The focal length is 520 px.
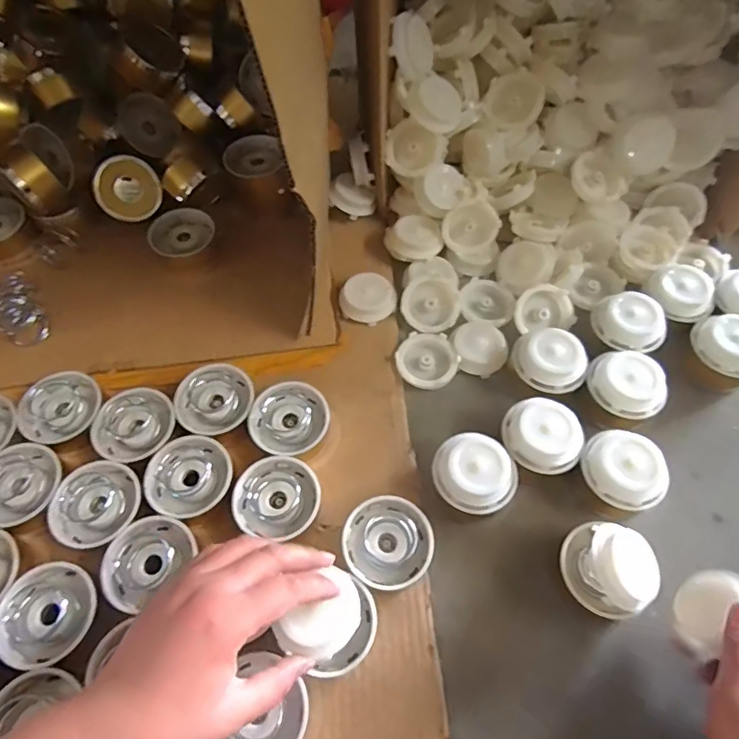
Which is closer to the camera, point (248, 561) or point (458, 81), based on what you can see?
point (248, 561)

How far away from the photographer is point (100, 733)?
247mm

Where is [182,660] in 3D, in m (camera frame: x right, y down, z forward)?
(-0.096, 0.150, 0.266)

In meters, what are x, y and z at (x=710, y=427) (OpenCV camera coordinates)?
(0.311, 0.053, 0.471)

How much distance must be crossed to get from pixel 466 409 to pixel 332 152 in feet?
0.988

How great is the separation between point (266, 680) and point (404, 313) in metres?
0.335

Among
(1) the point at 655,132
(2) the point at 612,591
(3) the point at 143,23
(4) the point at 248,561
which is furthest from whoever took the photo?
(3) the point at 143,23

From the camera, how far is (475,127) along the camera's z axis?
0.544m

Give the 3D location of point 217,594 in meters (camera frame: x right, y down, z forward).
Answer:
(-0.085, 0.125, 0.288)

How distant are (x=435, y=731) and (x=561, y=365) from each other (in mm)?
298

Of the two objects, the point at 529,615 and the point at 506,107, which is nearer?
the point at 529,615

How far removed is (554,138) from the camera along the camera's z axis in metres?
0.547

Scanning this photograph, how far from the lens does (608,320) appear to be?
1.592 ft

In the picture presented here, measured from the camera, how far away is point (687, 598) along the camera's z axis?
371 mm

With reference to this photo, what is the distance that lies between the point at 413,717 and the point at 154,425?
300mm

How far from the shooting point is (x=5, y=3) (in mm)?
584

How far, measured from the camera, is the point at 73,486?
0.410 meters

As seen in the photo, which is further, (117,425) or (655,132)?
(655,132)

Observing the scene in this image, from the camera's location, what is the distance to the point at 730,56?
54.5 centimetres

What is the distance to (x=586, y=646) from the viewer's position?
38.1cm

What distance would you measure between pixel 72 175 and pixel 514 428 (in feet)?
1.666

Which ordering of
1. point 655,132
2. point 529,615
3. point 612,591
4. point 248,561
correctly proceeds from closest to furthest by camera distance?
1. point 248,561
2. point 612,591
3. point 529,615
4. point 655,132

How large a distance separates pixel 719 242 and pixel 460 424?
0.368 meters
